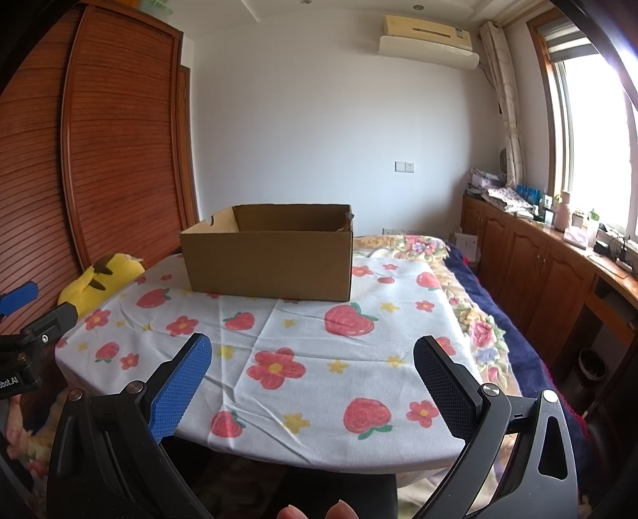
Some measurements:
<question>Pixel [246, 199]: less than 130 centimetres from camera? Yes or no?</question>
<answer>no</answer>
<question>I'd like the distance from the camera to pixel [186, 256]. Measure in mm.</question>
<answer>408 millimetres</answer>
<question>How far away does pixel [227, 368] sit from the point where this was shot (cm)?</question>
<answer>27.1 centimetres</answer>
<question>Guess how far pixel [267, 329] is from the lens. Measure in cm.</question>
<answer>34.5 centimetres</answer>
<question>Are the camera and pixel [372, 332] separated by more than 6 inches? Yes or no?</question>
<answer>yes</answer>
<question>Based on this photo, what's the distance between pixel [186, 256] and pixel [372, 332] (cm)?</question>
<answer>34.1 centimetres</answer>
